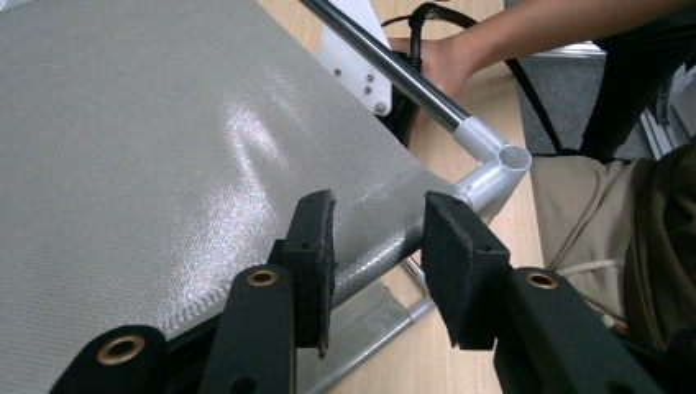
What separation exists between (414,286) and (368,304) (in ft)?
0.136

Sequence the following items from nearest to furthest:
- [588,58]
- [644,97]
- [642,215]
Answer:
[642,215], [644,97], [588,58]

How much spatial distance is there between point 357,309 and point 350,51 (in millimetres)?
195

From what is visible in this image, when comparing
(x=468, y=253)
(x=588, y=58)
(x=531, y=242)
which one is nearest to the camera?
(x=468, y=253)

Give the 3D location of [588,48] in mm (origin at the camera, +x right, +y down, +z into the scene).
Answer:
(865, -536, 1271)

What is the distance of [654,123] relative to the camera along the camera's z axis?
1.105 metres

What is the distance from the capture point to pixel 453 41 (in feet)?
0.992

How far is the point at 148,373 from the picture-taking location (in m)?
0.050

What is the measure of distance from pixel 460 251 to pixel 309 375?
9.22 inches

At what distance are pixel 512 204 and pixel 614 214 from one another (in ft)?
0.546

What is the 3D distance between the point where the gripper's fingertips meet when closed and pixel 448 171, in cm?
25.5

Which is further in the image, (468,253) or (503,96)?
(503,96)

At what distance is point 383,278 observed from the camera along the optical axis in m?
0.305

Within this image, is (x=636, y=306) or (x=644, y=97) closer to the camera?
(x=636, y=306)

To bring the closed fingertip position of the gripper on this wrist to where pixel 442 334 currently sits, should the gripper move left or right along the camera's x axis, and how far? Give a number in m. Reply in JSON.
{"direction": "right", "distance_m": 0.064}

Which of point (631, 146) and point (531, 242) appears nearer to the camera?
point (531, 242)

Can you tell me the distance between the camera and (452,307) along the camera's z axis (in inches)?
3.19

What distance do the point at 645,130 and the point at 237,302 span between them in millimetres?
1422

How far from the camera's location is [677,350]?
0.184 ft

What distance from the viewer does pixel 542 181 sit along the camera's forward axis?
435 millimetres

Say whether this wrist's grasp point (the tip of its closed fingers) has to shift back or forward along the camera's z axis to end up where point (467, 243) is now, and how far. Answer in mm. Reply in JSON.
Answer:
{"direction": "back", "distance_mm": 39}

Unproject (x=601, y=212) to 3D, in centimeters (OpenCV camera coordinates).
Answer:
(29.1, 1.8, 40.5)

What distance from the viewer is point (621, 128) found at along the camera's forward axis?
20.49 inches

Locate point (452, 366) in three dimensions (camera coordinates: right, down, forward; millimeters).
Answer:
(78, 128, 267)

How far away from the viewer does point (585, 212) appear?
1.355ft

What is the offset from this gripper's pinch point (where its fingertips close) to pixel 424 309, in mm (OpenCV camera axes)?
(52, 83, 174)

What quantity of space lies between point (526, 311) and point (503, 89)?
1.293 ft
